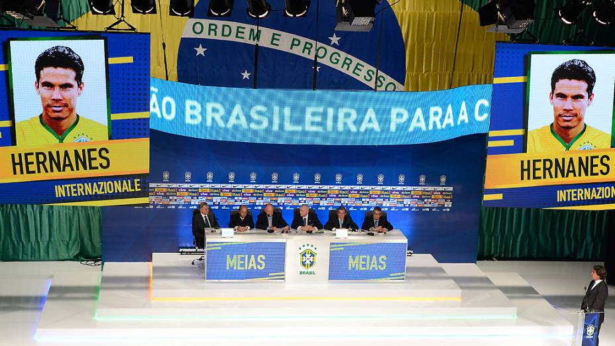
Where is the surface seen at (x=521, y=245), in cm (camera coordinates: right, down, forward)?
(331, 113, 1111)

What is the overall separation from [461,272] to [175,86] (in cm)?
461

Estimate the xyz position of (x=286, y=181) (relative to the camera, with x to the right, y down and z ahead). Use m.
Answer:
(-0.29, 0.11, 9.92)

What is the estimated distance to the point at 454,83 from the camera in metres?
10.0

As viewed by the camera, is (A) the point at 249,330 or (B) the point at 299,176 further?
(B) the point at 299,176

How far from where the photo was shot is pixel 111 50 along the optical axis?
8242 mm

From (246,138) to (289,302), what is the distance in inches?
91.8

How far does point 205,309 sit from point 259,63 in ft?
11.4

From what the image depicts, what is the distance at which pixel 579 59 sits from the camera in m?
8.56

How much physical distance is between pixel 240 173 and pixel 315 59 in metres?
1.86

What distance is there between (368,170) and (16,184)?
15.0 feet

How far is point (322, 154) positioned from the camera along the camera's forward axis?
32.6ft

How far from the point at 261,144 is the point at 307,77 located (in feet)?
3.62

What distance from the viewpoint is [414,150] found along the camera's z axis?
33.0ft

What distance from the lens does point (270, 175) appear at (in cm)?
989

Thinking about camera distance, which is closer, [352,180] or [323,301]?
[323,301]

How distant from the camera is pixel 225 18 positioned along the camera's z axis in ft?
31.2

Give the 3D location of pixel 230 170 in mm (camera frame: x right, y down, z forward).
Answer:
(-1049, -41, 9820)

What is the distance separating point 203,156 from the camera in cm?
975

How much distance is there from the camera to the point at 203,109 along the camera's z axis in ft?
30.2
